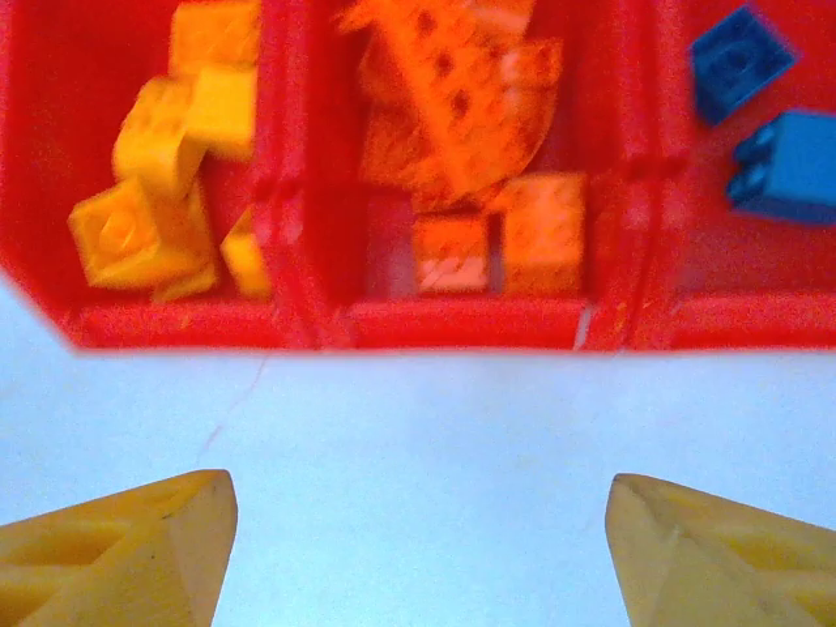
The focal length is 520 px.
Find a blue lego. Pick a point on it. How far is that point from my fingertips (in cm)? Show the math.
Where the fingertips would meet: pixel (422, 497), depth ≈ 9.4 cm
Blue lego: pixel (738, 58), depth ≈ 20.8 cm
Forward = object depth - fingertip depth = 20.8 - 9.4 = 11.4 cm
Right of the fingertips ≈ 13.1 cm
Down from the fingertips ≈ -13.8 cm
Distance = √(forward² + right² + down²) = √(11.4² + 13.1² + (-13.8)²) = 22.2 cm
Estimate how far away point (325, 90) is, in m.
0.190
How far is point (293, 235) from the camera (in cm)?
17.2
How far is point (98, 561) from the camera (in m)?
0.062
